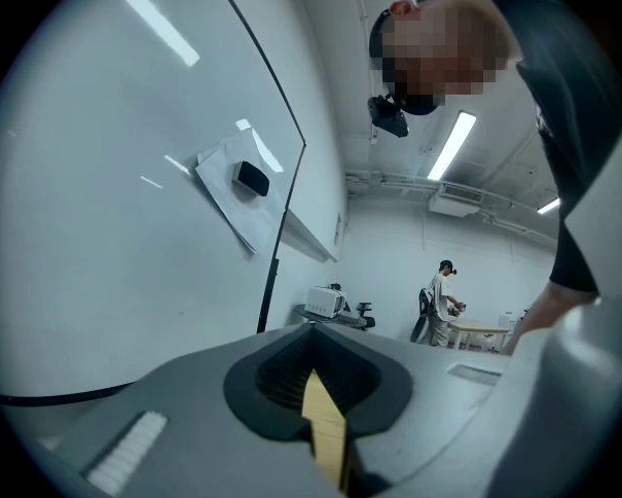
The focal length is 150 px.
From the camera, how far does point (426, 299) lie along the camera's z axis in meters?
1.940

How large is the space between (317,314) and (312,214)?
958mm

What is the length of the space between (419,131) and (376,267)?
2.549 metres

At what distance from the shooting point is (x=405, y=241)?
9.772 feet

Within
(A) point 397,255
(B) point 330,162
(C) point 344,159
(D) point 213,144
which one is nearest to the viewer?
(D) point 213,144

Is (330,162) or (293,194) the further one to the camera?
(330,162)

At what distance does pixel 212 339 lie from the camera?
13.31 inches

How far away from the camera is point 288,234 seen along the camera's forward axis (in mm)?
1334

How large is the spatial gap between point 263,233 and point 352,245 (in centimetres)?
300.8

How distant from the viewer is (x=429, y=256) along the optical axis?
276.6 cm

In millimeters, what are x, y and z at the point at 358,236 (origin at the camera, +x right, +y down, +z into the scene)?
(1039, -286, 3317)

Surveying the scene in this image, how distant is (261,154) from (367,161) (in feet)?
8.409

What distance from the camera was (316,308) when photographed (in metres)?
1.477

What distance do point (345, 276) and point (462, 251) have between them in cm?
266.9

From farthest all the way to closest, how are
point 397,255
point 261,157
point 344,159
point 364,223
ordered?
point 364,223 → point 397,255 → point 344,159 → point 261,157

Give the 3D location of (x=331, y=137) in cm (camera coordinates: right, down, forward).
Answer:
(23.9, -135.8, 164.5)

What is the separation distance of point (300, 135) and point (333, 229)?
179.8 centimetres

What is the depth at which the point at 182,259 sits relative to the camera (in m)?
0.260

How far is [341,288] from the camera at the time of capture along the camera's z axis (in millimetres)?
3176

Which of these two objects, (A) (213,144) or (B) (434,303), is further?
(B) (434,303)

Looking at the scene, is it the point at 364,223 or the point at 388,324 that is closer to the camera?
the point at 388,324

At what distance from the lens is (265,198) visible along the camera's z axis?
481 millimetres

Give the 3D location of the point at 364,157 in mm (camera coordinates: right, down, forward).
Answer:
(891, -1544, 2325)
